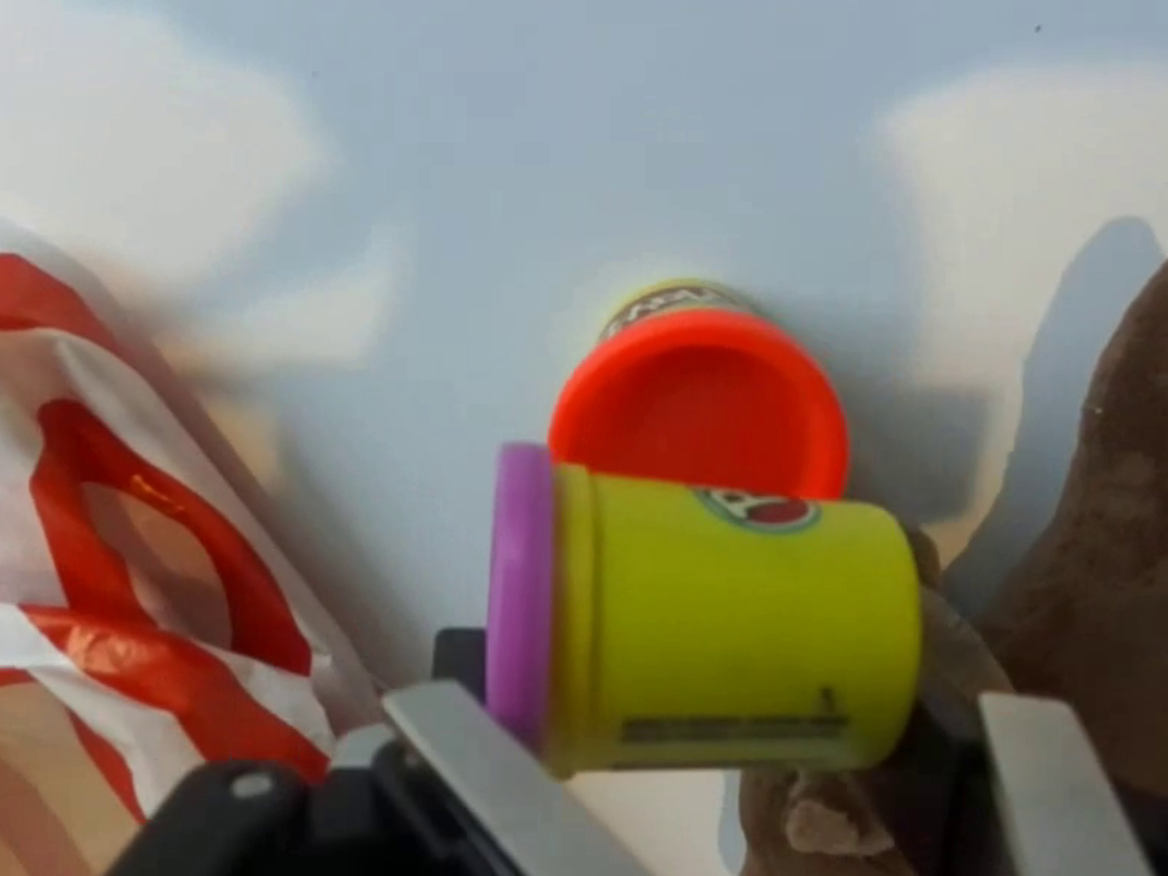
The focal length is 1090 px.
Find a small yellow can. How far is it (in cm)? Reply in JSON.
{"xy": [700, 606], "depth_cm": 13.8}
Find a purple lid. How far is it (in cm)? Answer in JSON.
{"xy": [522, 484], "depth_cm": 13.9}
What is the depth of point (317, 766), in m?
0.23
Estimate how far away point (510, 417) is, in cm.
24.7
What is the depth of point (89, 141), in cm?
23.4
